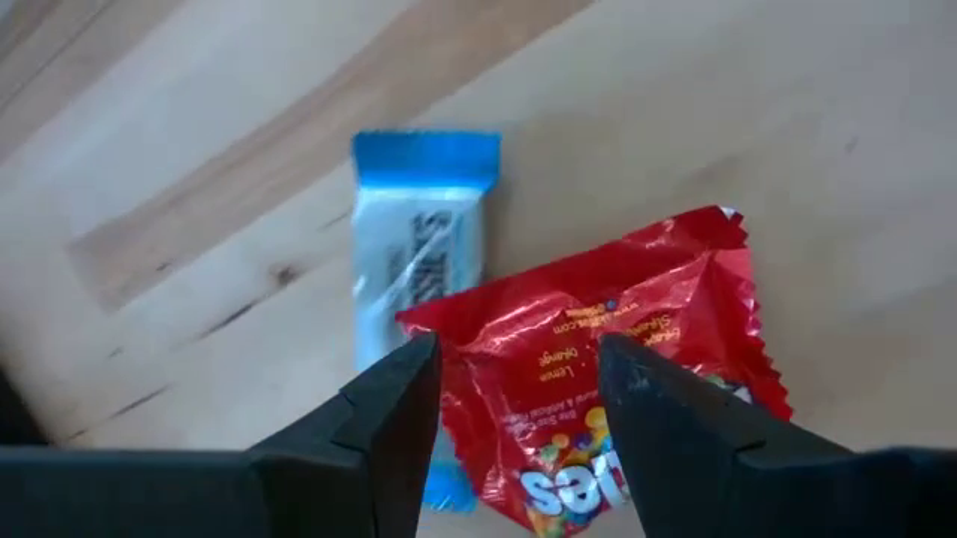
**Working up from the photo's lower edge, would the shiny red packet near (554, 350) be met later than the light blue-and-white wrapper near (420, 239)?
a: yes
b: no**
b: no

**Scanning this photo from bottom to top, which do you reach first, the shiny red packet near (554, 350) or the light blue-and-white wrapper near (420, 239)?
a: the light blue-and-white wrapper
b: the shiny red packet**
b: the shiny red packet

